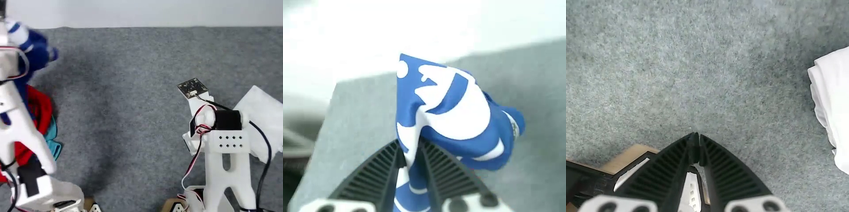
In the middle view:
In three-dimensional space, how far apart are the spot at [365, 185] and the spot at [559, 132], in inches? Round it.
Somewhere around 13in.
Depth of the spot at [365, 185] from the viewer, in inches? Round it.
Roughly 3in from the viewpoint.
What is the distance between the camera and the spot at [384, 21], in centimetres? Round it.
It's 41cm away.
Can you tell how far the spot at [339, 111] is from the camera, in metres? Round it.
It's 0.51m away.
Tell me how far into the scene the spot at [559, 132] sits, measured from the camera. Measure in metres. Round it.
The camera is 0.31m from the spot at [559, 132].
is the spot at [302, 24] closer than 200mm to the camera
nope
